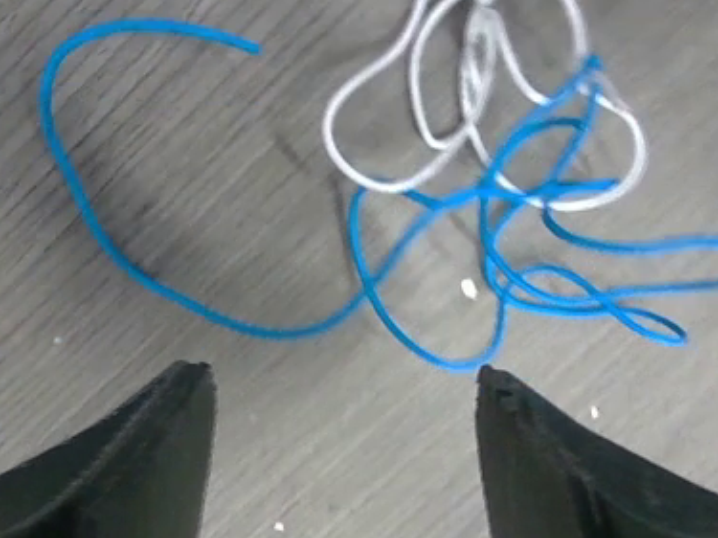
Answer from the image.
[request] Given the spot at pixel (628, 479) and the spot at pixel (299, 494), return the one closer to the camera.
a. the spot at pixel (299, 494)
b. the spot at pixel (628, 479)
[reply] b
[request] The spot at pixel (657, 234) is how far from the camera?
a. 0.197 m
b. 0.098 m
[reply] a
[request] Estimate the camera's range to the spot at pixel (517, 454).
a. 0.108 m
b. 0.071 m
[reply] a
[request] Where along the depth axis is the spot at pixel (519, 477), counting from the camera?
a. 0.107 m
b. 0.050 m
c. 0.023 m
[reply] a
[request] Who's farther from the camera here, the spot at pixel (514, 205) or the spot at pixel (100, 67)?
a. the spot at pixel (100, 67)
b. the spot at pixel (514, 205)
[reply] b
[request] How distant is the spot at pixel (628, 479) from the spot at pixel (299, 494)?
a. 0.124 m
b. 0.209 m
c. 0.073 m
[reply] a
